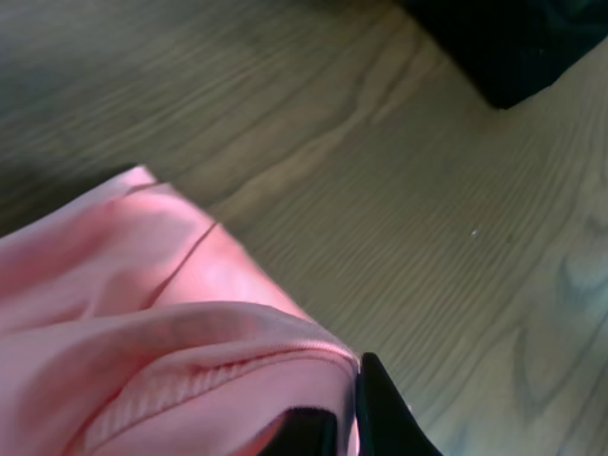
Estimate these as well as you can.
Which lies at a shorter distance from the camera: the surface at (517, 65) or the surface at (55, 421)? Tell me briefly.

Looks like the surface at (55, 421).

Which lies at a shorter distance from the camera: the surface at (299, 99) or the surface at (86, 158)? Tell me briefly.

Looks like the surface at (86, 158).

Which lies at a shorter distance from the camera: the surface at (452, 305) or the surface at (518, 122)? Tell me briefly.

Looks like the surface at (452, 305).

